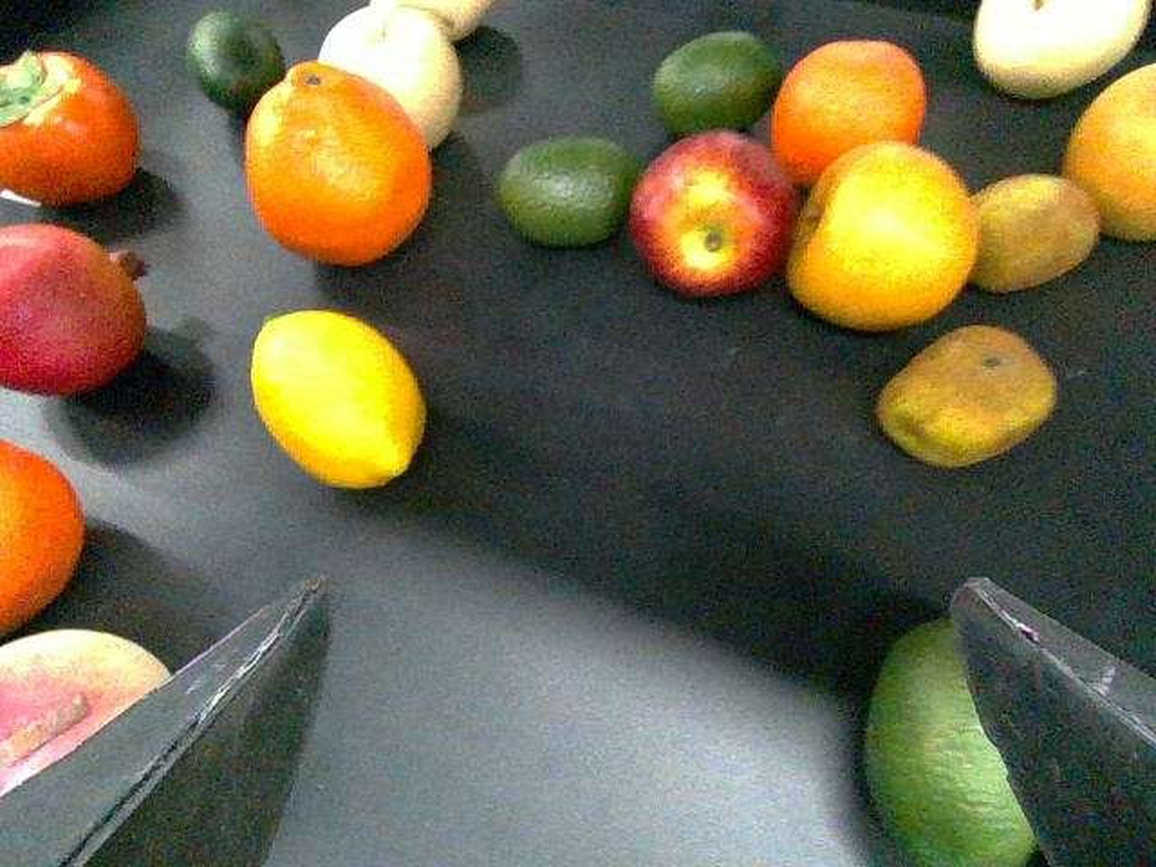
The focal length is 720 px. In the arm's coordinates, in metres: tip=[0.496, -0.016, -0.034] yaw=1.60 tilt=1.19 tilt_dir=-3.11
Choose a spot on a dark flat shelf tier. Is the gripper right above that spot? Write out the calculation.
Dark flat shelf tier: pixel (596, 757)
Where the gripper would land: (599, 841)
Error right in the image: about 0.000 m
Error up in the image: about 0.027 m
Image right, in the arm's axes = (cos(yaw), sin(yaw)) = (cos(1.60), sin(1.60)) = (-0.029, 1.000)
Image up, in the arm's axes = (-sin(yaw), cos(yaw)) = (-1.000, -0.029)
Move = error right * image right + error up * image up = 0.000 * (-0.029, 1.000) + 0.027 * (-1.000, -0.029) = (-0.027, -0.001) m
Target = tip + move = (0.496, -0.016) + (-0.027, -0.001) = (0.469, -0.017) m
Length of the move = sqrt((-0.027)^2 + (-0.001)^2) = 0.027 m
Lined up (within 0.02 m)? 0.027 >= 0.02, so no
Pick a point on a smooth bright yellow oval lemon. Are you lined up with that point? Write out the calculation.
Smooth bright yellow oval lemon: pixel (338, 396)
Where the gripper would land: (599, 841)
Error right in the image: about -0.104 m
Error up in the image: about 0.146 m
Image right, in the arm's axes = (cos(yaw), sin(yaw)) = (cos(1.60), sin(1.60)) = (-0.029, 1.000)
Image up, in the arm's axes = (-sin(yaw), cos(yaw)) = (-1.000, -0.029)
Move = error right * image right + error up * image up = -0.104 * (-0.029, 1.000) + 0.146 * (-1.000, -0.029) = (-0.143, -0.108) m
Target = tip + move = (0.496, -0.016) + (-0.143, -0.108) = (0.353, -0.124) m
Length of the move = sqrt((-0.143)^2 + (-0.108)^2) = 0.179 m
Lined up (within 0.02 m)? 0.179 >= 0.02, so no
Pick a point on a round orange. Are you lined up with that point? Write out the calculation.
Round orange: pixel (338, 159)
Where the gripper would land: (599, 841)
Error right in the image: about -0.123 m
Error up in the image: about 0.271 m
Image right, in the arm's axes = (cos(yaw), sin(yaw)) = (cos(1.60), sin(1.60)) = (-0.029, 1.000)
Image up, in the arm's axes = (-sin(yaw), cos(yaw)) = (-1.000, -0.029)
Move = error right * image right + error up * image up = -0.123 * (-0.029, 1.000) + 0.271 * (-1.000, -0.029) = (-0.267, -0.131) m
Target = tip + move = (0.496, -0.016) + (-0.267, -0.131) = (0.229, -0.147) m
Length of the move = sqrt((-0.267)^2 + (-0.131)^2) = 0.297 m
Lined up (within 0.02 m)? 0.297 >= 0.02, so no
